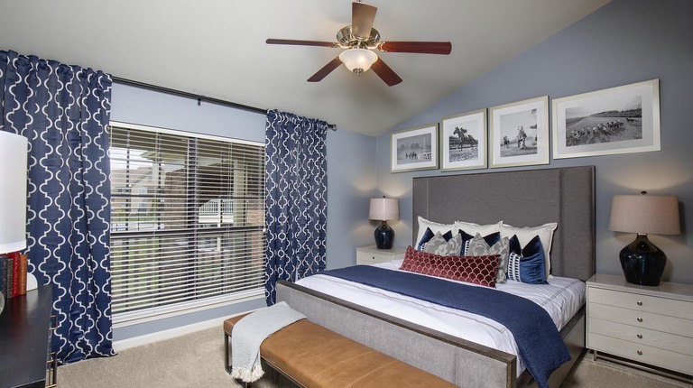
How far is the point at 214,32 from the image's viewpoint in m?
2.60

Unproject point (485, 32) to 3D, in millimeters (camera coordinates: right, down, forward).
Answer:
(1314, -1536, 3066)

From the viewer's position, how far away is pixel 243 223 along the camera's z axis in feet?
12.0

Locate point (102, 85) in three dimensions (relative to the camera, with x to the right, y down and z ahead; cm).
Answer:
(-204, -91, 271)

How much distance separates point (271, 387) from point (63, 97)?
2.75m

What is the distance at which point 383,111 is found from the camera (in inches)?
171

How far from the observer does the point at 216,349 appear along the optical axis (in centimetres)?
283

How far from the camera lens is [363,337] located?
207cm

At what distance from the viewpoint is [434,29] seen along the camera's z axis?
114 inches

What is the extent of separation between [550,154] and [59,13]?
427 cm

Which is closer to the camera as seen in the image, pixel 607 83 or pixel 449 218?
pixel 607 83

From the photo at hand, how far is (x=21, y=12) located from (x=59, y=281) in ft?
6.24

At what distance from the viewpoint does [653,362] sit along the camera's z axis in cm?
240

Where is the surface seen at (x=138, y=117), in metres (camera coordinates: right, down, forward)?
(-1.89, -0.69, 2.94)

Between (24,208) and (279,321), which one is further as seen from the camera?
(279,321)

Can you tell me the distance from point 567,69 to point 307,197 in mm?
3121

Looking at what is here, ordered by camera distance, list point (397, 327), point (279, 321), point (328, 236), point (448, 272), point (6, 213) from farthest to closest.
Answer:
point (328, 236)
point (448, 272)
point (279, 321)
point (397, 327)
point (6, 213)

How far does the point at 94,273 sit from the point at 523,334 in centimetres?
316

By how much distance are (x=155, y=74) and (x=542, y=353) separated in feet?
11.7

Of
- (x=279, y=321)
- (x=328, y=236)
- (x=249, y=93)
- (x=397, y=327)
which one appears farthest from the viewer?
(x=328, y=236)

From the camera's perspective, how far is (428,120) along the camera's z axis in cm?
436

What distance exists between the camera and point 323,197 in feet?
14.1

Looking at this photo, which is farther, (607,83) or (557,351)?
(607,83)
